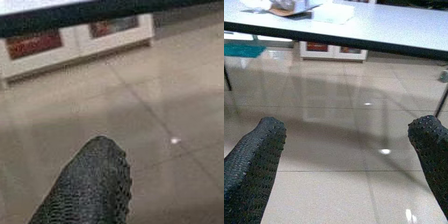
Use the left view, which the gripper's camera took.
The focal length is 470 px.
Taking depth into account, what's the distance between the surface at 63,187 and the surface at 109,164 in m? 0.012
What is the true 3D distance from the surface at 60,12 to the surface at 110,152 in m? 0.410
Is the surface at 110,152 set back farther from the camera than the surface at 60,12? No
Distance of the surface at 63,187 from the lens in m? 0.080
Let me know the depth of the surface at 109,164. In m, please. 0.089
